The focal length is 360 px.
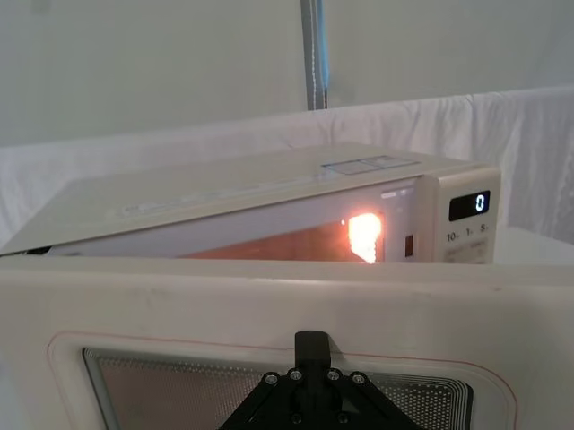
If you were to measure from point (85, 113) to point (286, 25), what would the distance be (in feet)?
1.584

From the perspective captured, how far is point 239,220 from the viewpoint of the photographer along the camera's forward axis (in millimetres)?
271

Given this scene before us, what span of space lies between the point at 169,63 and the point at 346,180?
0.599 meters

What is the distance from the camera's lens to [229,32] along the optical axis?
0.782 m

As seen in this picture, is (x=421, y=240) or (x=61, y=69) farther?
(x=61, y=69)

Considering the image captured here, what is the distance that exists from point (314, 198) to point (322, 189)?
0.82 inches

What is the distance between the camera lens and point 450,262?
354mm

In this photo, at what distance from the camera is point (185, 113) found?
79.1 centimetres

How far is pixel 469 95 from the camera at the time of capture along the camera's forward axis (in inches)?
30.91

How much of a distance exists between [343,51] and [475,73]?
43.8 centimetres

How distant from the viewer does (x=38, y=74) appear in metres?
0.678

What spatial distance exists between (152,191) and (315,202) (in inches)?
6.89

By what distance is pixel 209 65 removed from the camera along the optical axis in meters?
0.785

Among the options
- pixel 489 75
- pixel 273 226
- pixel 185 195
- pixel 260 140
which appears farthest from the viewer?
pixel 489 75

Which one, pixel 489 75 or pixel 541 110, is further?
pixel 489 75

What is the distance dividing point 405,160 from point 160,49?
60.1cm

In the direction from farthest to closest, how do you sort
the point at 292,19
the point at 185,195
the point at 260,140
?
the point at 292,19 > the point at 260,140 > the point at 185,195

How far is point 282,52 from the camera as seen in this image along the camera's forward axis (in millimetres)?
833

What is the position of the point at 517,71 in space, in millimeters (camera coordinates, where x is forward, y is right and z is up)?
(1085, 702, 447)

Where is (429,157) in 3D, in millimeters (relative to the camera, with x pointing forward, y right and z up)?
(411, 162, 68)

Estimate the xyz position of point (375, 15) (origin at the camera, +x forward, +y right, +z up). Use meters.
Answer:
(0.889, 0.217, 0.506)

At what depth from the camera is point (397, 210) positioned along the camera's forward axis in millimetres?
333

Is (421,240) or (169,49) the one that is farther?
(169,49)
